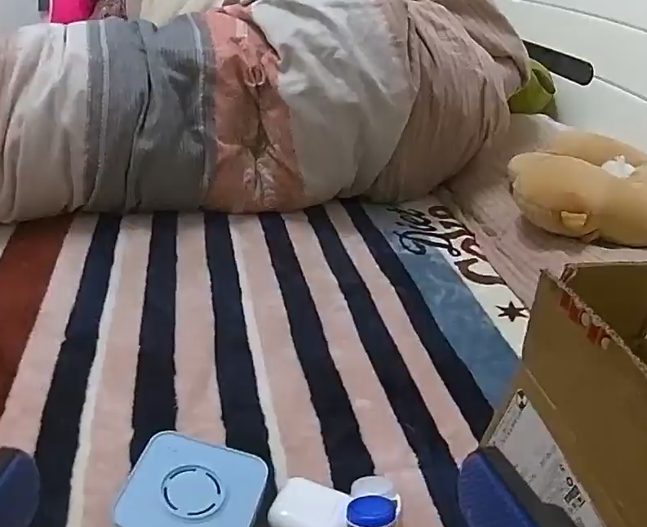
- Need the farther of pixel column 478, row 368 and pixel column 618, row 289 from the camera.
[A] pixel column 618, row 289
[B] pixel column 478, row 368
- [B]
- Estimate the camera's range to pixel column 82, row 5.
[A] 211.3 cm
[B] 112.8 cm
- [A]
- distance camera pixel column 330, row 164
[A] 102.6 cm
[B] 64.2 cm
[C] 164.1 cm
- [B]
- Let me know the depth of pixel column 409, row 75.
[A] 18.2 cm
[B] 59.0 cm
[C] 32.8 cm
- [B]
